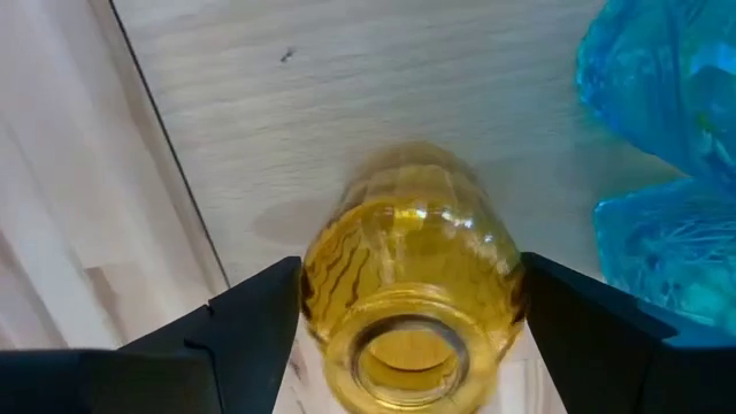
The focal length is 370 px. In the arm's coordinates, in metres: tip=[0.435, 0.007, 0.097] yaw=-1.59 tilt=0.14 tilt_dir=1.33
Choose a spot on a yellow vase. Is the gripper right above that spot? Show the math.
Yellow vase: pixel (412, 294)
Where the gripper would land: (412, 270)
Error right in the image ≈ 0.002 m
Error up in the image ≈ 0.010 m (measured in the arm's xy plane; from this camera angle, the point appears below the landing spot)
Image right, in the arm's axes = (cos(yaw), sin(yaw)) = (cos(-1.59), sin(-1.59)) = (-0.019, -1.000)
Image up, in the arm's axes = (-sin(yaw), cos(yaw)) = (1.000, -0.019)
Move = error right * image right + error up * image up = 0.002 * (-0.019, -1.000) + 0.010 * (1.000, -0.019) = (0.010, -0.002) m
Target = tip + move = (0.435, 0.007) + (0.010, -0.002) = (0.445, 0.005) m
Distance to move = sqrt(0.010^2 + (-0.002)^2) = 0.010 m
Lined up (within 0.02 m)? 0.010 < 0.02, so yes
